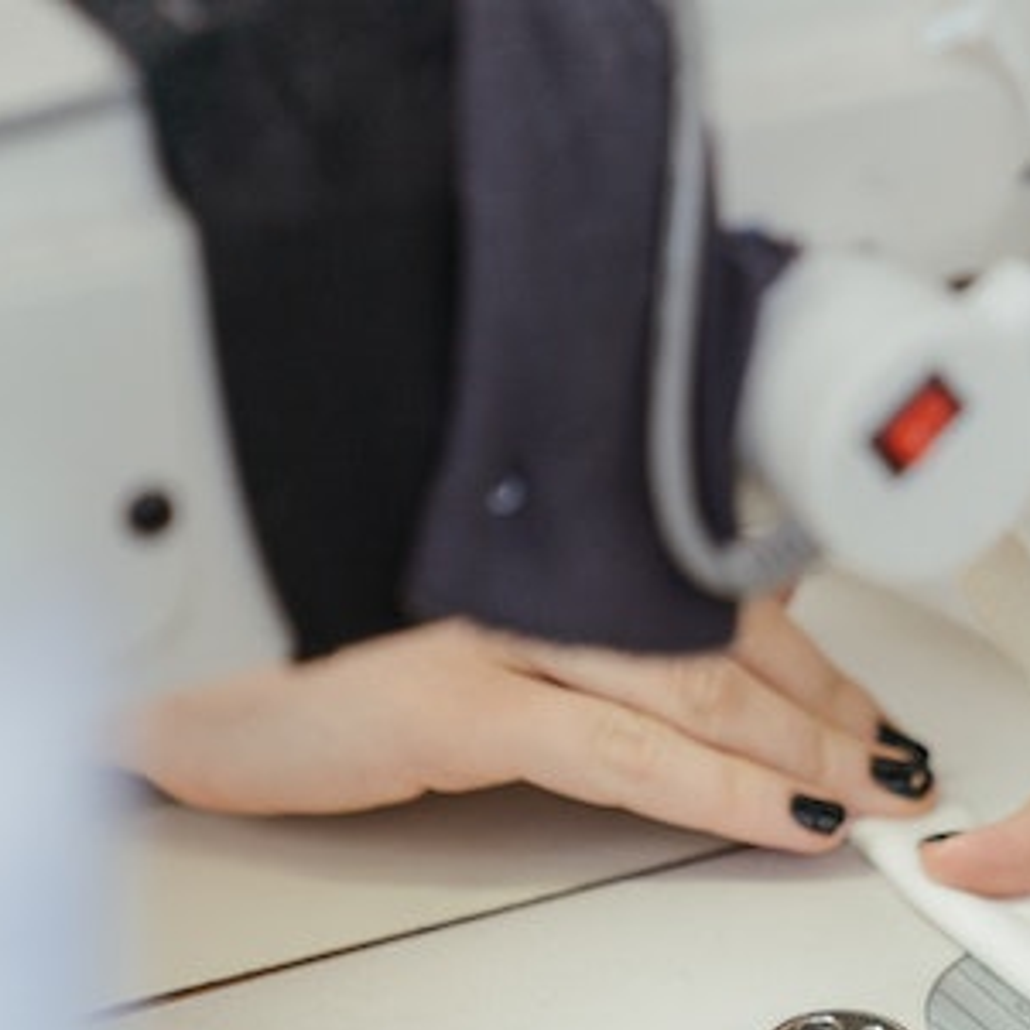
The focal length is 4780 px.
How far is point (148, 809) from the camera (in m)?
0.955
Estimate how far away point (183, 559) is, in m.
0.677
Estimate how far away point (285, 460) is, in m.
0.677
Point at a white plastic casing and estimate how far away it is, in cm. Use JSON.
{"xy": [870, 381], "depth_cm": 67.8}
